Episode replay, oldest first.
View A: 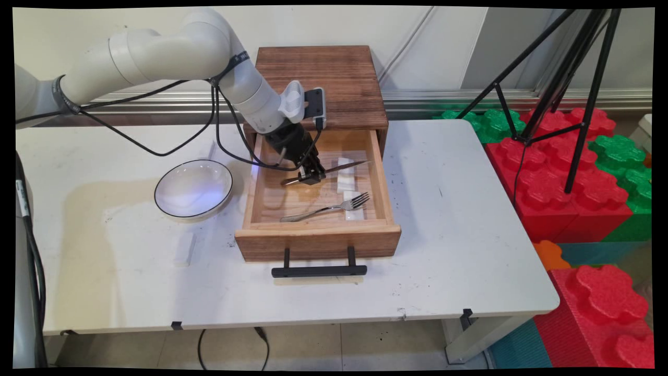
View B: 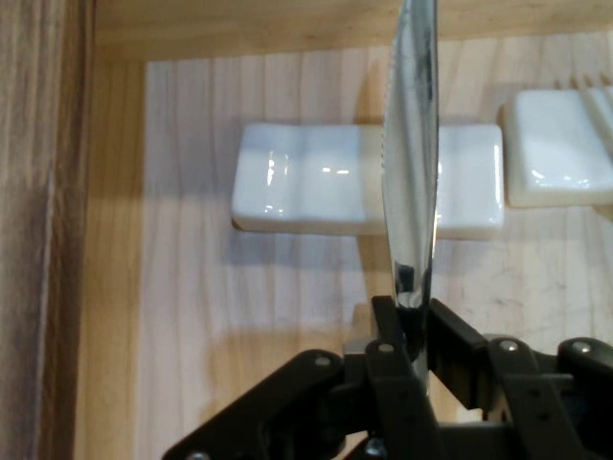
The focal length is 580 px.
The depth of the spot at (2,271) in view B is 0.14m.
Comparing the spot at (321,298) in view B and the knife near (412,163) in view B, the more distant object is the spot at (321,298) in view B.
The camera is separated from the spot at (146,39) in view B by 0.25m.
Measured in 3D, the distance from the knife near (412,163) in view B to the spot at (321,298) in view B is 0.09m.
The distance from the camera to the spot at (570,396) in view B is 0.13m.
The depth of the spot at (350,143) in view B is 0.24m.
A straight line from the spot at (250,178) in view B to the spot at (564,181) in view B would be 0.12m long.
